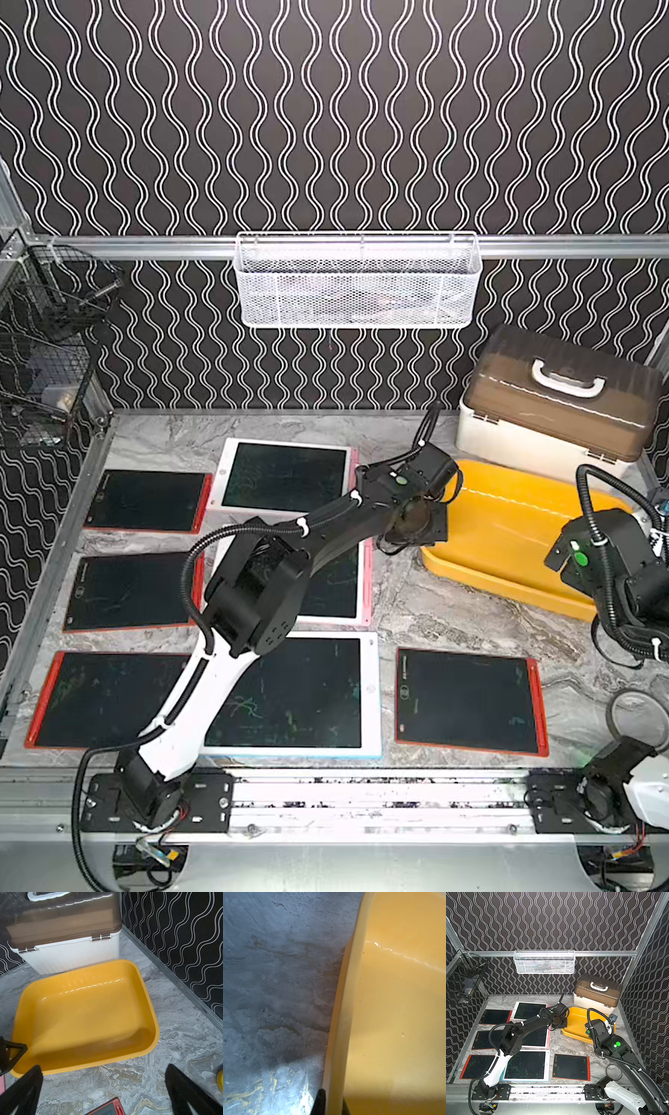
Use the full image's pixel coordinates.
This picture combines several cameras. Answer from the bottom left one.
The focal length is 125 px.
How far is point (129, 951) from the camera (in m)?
0.49
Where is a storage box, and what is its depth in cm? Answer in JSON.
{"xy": [86, 1015], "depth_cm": 39.6}
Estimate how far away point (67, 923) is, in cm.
31.6
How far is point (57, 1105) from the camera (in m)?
0.31
